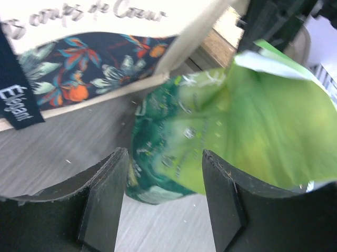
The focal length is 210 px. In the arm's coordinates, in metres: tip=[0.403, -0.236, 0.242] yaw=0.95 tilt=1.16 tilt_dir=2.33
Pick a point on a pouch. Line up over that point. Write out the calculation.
Pouch: at (221, 132)
Going straight down, the gripper lands at: (111, 166)
Gap right in the image ≈ 0.079 m
Gap up in the image ≈ 0.029 m
Image right, in the arm's axes = (cos(yaw), sin(yaw)) = (cos(0.95), sin(0.95)) = (0.582, 0.813)
Image up, in the arm's axes = (-sin(yaw), cos(yaw)) = (-0.813, 0.582)
Move = gap right * image right + gap up * image up = 0.079 * (0.582, 0.813) + 0.029 * (-0.813, 0.582) = (0.022, 0.081) m
Target = tip + move = (0.403, -0.236) + (0.022, 0.081) = (0.425, -0.155) m
Distance to move = sqrt(0.022^2 + 0.081^2) = 0.084 m
Lined up already (within 0.02 m)? 0.084 >= 0.02, so no
